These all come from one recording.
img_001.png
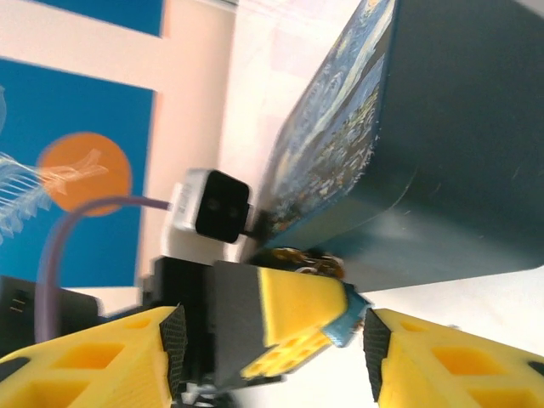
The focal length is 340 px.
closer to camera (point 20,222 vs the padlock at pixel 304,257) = the padlock at pixel 304,257
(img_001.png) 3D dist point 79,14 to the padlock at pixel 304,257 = 70.1 cm
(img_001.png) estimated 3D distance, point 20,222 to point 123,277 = 21.3 cm
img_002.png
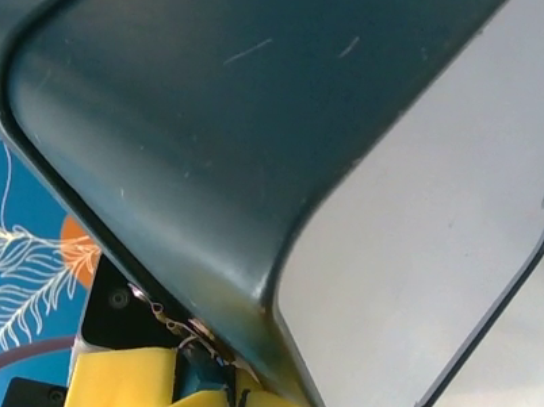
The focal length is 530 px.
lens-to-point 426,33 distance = 6.8 cm
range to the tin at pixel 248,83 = 6.7 cm
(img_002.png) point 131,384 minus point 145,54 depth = 4.4 cm
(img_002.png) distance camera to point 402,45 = 6.8 cm
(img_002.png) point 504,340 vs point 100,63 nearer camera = point 100,63
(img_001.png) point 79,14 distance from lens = 61.9 cm
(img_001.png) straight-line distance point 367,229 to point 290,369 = 10.4 cm
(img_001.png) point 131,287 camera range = 70.2 cm
